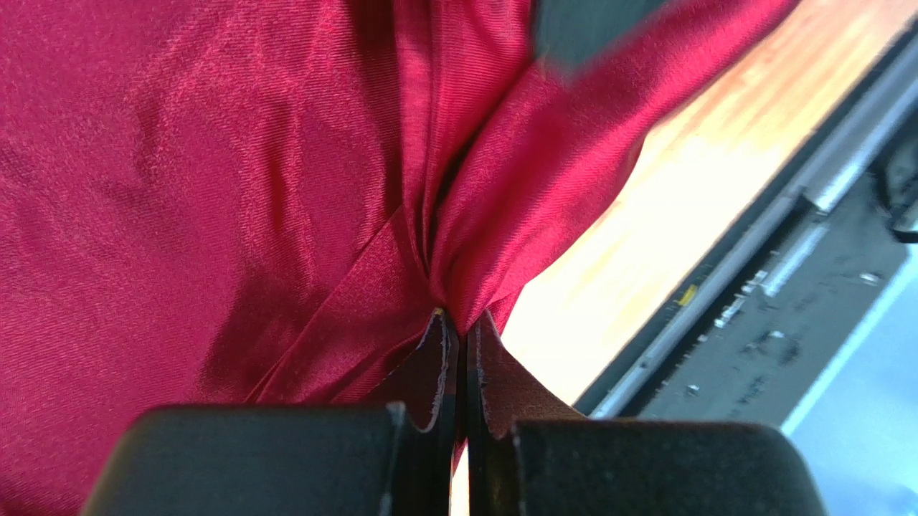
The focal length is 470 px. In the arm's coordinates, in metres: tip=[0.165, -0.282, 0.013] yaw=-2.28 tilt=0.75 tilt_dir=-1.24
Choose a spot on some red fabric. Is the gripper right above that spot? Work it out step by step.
Red fabric: pixel (301, 169)
Where the gripper would land: (451, 312)
Error right in the picture: about -0.045 m
Error up in the picture: about 0.048 m
Picture right, in the arm's axes = (cos(yaw), sin(yaw)) = (cos(-2.28), sin(-2.28)) = (-0.651, -0.759)
Picture up, in the arm's axes = (-sin(yaw), cos(yaw)) = (0.759, -0.651)
Move = error right * picture right + error up * picture up = -0.045 * (-0.651, -0.759) + 0.048 * (0.759, -0.651) = (0.066, 0.003) m
Target = tip + move = (0.165, -0.282) + (0.066, 0.003) = (0.231, -0.279) m
Distance to move = sqrt(0.066^2 + 0.003^2) = 0.066 m
Lined up (within 0.02 m)? 0.066 >= 0.02, so no
